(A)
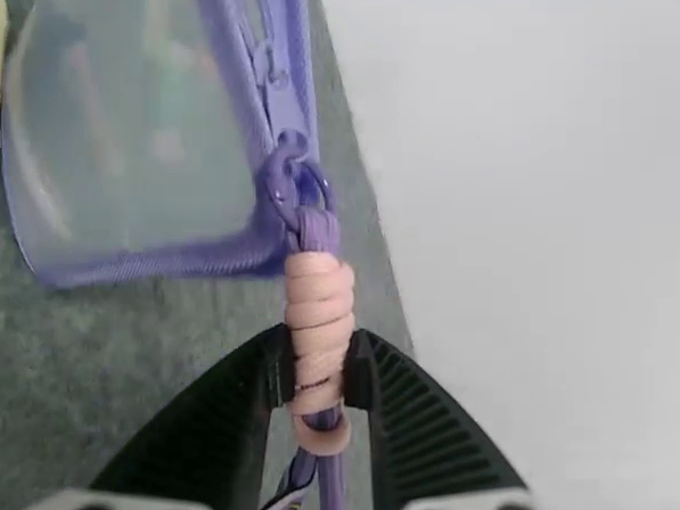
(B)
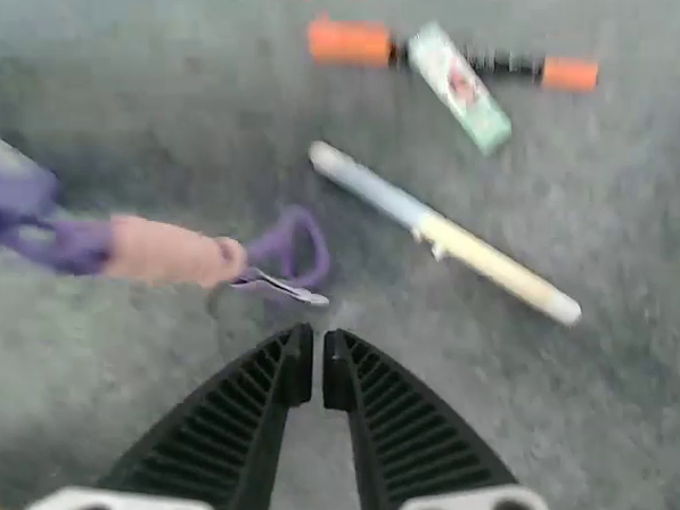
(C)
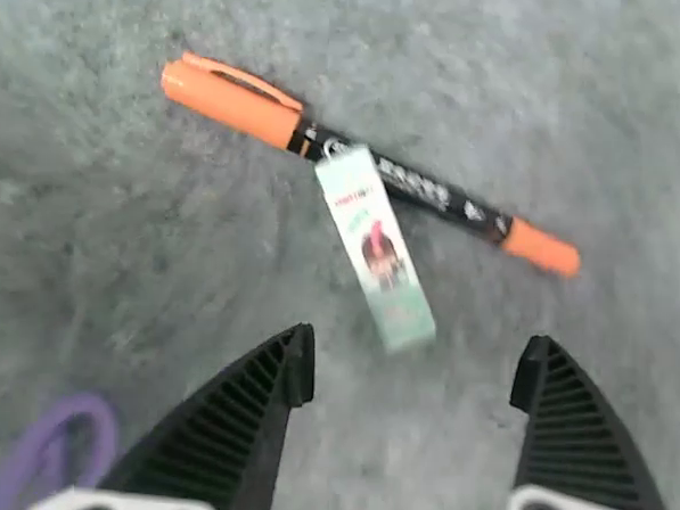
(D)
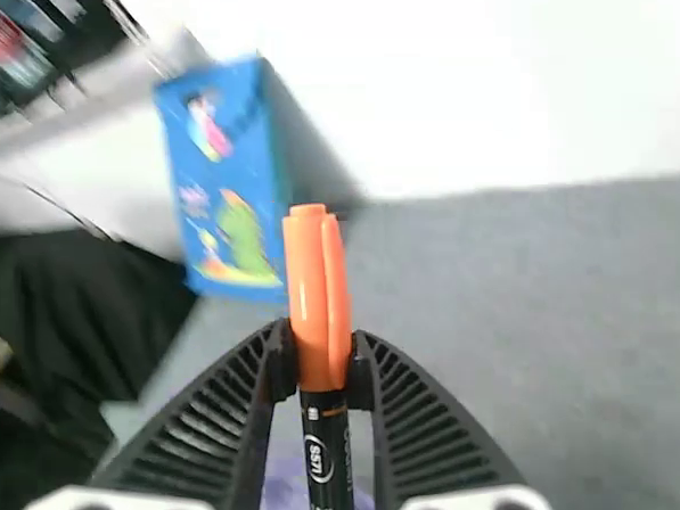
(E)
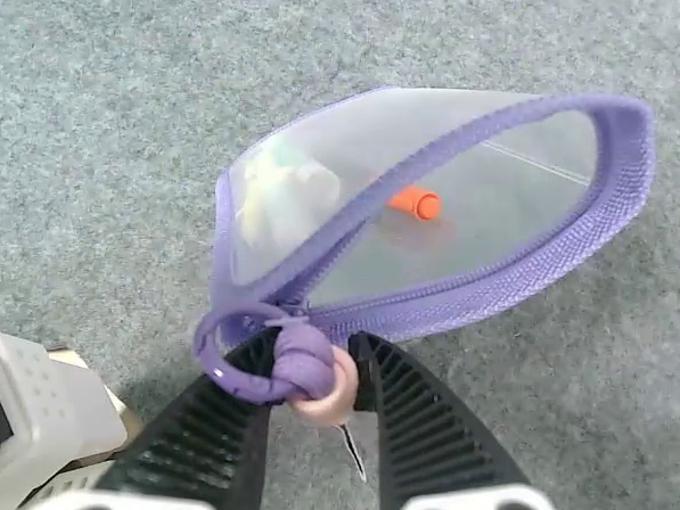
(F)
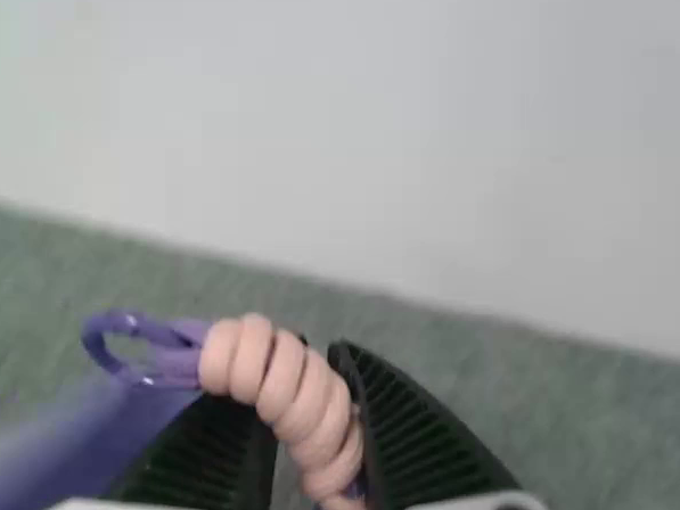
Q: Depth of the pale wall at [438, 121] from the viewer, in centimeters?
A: I'd estimate 29.7 cm.
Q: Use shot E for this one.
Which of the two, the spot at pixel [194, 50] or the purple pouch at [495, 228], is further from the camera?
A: I'd go with the spot at pixel [194, 50].
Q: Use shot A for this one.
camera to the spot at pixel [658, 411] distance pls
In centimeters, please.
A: Looks like 54.1 cm.
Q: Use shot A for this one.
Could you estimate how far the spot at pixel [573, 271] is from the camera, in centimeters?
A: Approximately 52.0 cm.
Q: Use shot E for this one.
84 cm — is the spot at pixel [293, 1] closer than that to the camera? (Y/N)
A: Y
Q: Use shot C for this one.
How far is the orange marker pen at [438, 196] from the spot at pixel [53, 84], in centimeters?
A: My estimate is 11.7 cm.
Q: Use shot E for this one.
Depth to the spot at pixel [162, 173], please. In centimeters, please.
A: Close to 31.5 cm.
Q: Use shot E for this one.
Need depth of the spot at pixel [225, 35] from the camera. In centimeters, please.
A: It's about 34.6 cm away.
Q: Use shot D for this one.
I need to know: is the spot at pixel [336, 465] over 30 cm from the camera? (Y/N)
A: N
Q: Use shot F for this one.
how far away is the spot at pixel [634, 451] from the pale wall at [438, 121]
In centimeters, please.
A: Looks like 22.6 cm.
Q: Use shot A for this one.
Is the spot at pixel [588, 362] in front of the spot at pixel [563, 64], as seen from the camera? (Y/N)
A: N
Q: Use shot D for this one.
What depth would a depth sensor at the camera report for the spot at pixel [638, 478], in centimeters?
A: That's 31.4 cm.
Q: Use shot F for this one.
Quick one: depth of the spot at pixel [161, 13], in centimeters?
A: Looks like 30.1 cm.
